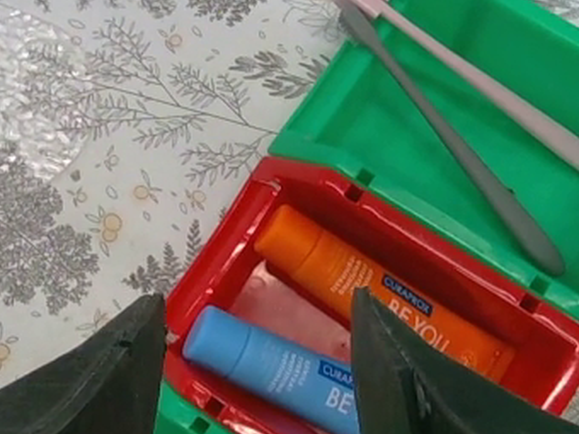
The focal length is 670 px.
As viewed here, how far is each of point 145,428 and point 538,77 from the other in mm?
299

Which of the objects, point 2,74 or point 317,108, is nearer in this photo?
point 317,108

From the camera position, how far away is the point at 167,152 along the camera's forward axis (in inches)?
15.45

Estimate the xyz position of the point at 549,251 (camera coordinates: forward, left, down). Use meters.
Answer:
(0.356, -0.136, 0.018)

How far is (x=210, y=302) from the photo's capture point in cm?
33.0

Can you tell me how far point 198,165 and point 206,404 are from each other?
6.03 inches

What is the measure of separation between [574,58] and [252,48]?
17.9cm

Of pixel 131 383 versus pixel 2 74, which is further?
pixel 2 74

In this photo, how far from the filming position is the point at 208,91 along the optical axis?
40.0 cm

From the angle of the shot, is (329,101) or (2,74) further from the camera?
(2,74)

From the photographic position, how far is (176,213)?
0.384m

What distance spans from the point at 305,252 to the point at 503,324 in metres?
0.101

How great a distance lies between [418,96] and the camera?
1.157 feet

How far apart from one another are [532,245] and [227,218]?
0.161 metres

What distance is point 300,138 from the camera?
33.9cm

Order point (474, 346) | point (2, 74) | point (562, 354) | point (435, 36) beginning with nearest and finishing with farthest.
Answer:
point (562, 354) < point (474, 346) < point (435, 36) < point (2, 74)

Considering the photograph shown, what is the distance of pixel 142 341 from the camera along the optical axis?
11.9 centimetres

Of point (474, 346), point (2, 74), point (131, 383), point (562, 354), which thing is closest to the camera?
point (131, 383)

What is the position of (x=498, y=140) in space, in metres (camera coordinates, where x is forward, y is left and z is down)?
(0.385, -0.118, -0.044)

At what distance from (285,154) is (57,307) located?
15.8 centimetres

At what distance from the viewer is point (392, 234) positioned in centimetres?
30.3

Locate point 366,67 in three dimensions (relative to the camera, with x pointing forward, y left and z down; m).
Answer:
(0.357, -0.041, -0.079)

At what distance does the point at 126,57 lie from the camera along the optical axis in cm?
40.6
